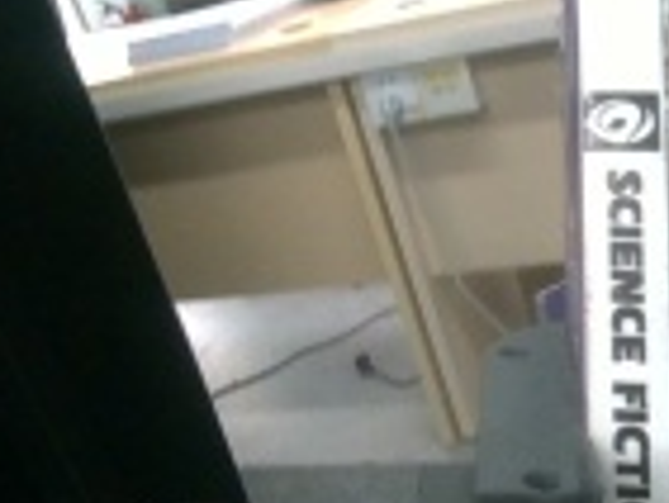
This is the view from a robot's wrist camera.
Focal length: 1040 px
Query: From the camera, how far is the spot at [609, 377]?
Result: Approximately 8.2 centimeters
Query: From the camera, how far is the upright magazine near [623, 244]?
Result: Approximately 8.4 centimeters
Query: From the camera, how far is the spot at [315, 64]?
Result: Approximately 158.1 centimeters
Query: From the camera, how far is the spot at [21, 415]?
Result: Approximately 153.8 centimeters
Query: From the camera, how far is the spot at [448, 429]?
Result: Approximately 179.9 centimeters
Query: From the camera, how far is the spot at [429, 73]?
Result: Approximately 152.4 centimeters
